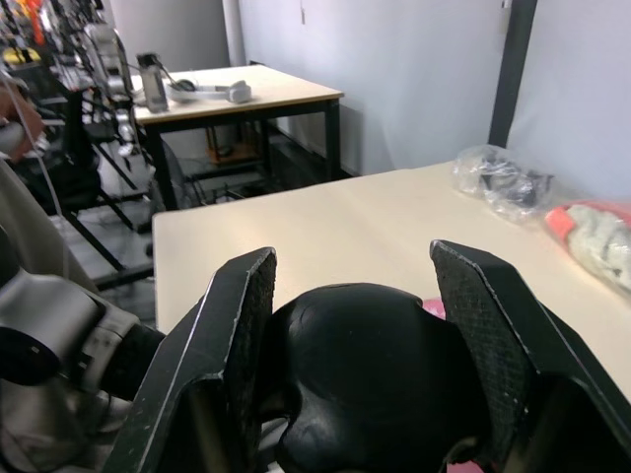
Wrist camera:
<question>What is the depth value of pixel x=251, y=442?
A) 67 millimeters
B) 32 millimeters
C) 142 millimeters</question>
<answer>A</answer>
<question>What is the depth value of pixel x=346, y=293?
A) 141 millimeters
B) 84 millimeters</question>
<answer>B</answer>
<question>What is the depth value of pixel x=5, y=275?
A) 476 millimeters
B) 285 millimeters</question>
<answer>B</answer>
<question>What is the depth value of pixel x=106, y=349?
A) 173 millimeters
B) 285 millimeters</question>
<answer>B</answer>
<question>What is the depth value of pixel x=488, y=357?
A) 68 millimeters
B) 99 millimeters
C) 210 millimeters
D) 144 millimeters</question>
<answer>A</answer>
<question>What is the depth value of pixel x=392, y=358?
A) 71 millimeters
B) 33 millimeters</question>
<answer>A</answer>
